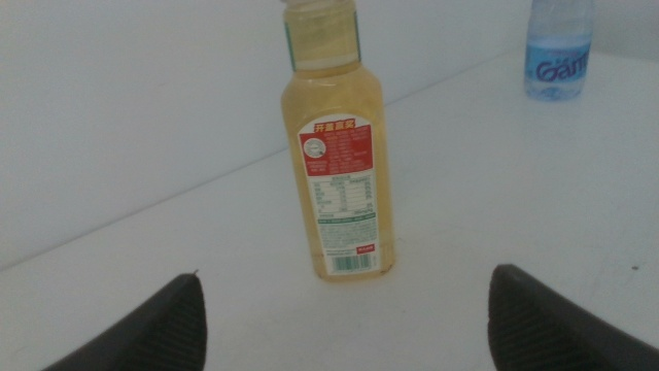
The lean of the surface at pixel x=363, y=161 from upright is 3°.
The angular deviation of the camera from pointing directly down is 59°.
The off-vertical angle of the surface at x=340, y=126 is 13°.
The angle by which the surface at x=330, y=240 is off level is 85°.
